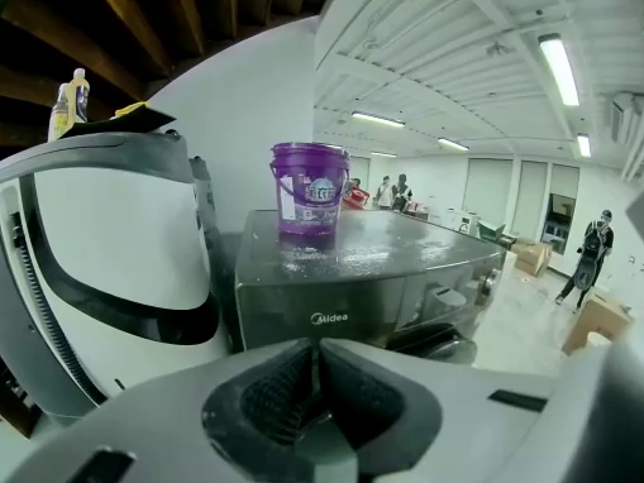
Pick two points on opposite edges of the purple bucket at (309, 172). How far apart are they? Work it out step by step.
Physical span ≈ 13.9 cm
Edges: (276, 189), (343, 189)
Span in pixels = 343 - 276 = 67 px
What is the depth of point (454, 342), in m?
0.290
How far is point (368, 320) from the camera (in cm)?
24.2
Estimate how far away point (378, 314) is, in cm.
24.4
